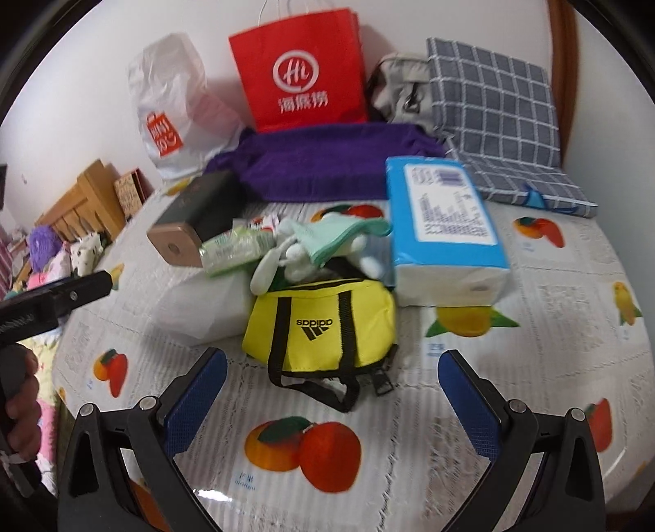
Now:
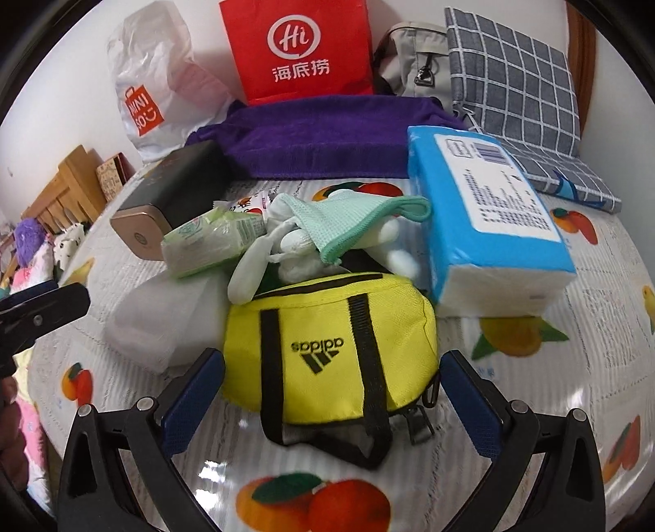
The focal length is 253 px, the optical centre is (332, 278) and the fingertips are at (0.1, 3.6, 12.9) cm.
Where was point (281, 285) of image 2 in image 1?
[289, 284]
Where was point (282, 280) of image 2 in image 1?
[287, 279]
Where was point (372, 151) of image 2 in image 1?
[361, 178]
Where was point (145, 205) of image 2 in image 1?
[179, 222]
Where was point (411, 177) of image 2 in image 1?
[389, 199]
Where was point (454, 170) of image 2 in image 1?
[412, 195]
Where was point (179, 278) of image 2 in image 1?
[212, 276]
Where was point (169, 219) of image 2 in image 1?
[199, 233]
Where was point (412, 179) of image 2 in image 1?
[390, 201]
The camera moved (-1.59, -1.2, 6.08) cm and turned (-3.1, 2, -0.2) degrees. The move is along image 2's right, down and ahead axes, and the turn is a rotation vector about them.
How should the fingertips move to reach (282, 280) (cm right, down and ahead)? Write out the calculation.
Same point in image 1: (287, 279)
Lens distortion: small
Without the rotation = (287, 279) rotated by (3.1, -2, 0.2) degrees = (278, 265)
Disparity in y = 265 - 280 = -15 px
Pixels from centre = 265 - 278 = -13 px
Depth = (focal length * move down - pixels from centre * move ahead) / disparity = (253 * (-1.2) - (-13) * 6.08) / (-15) = (-303.6 - (-79.04)) / (-15) = -224.56 / (-15) = 15.0 cm
Right of the camera = (x - centre x) * depth / focal length = (282 - 332) * 15.0 / 253 = -3.0 cm
Down from the camera = (y - centre y) * depth / focal length = (280 - 278) * 15.0 / 253 = 0.1 cm
From the fingertips = (right, down, depth) - fingertips = (-3.0, 0.1, 15.0) - (0.1, 3.6, 12.9) = (-3.1, -3.5, 2.1) cm
Would the fingertips close on that exact spot? no
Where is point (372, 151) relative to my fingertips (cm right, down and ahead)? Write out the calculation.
Same point in image 1: (361, 178)
Lens distortion: too large to triangulate
Depth ≈ 21.6 cm
Right of the camera ≈ 3.8 cm
Down from the camera ≈ -12.1 cm
From the fingertips = (right, down, depth) - fingertips = (3.8, -12.1, 21.6) - (0.1, 3.6, 12.9) = (3.7, -15.7, 8.7) cm
Would the fingertips close on that exact spot? no
